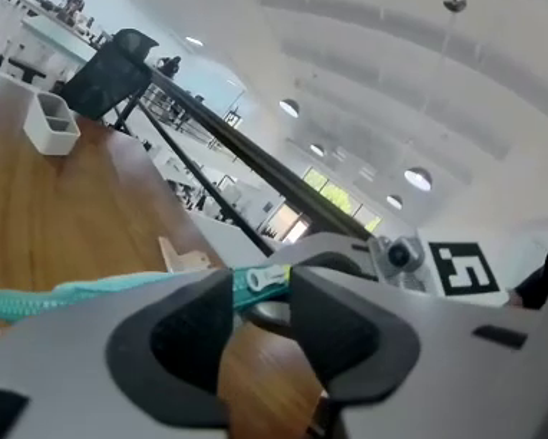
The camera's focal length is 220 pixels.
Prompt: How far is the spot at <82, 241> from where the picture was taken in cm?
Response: Looking through the camera, the spot at <82, 241> is about 28 centimeters away.

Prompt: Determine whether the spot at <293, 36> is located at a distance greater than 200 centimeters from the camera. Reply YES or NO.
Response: YES

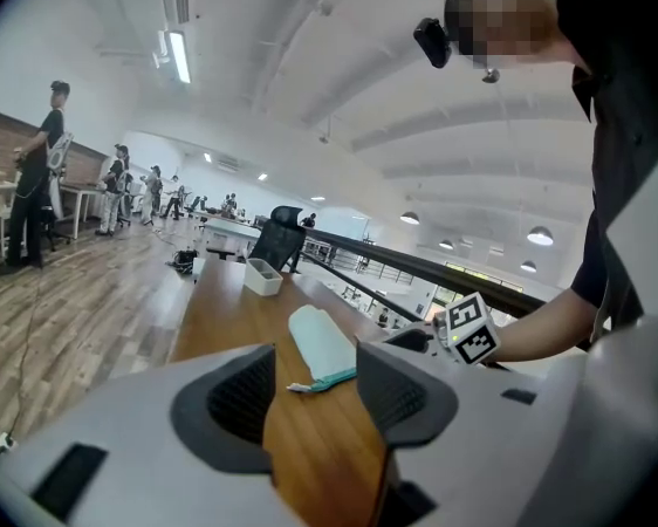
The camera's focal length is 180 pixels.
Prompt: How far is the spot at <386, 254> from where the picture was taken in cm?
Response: Looking through the camera, the spot at <386, 254> is about 80 centimeters away.

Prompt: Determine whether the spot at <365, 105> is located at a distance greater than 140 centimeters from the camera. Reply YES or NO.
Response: YES

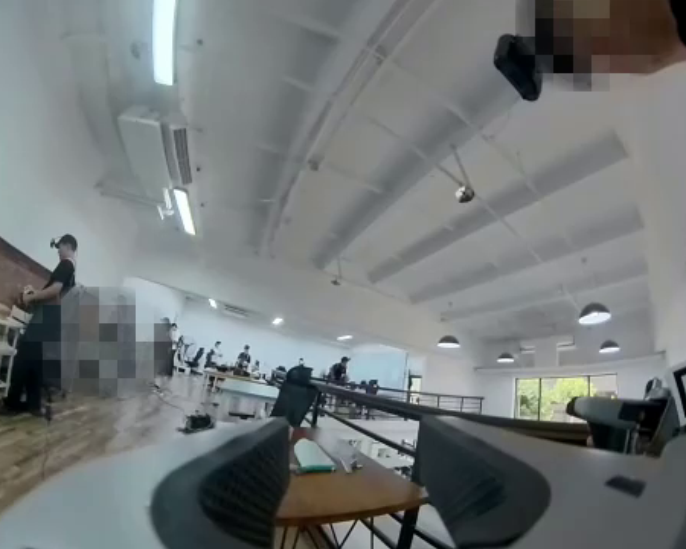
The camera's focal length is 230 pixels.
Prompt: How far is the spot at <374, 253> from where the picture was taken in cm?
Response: Looking through the camera, the spot at <374, 253> is about 481 centimeters away.

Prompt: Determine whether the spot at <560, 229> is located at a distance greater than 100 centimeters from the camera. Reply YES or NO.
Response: YES

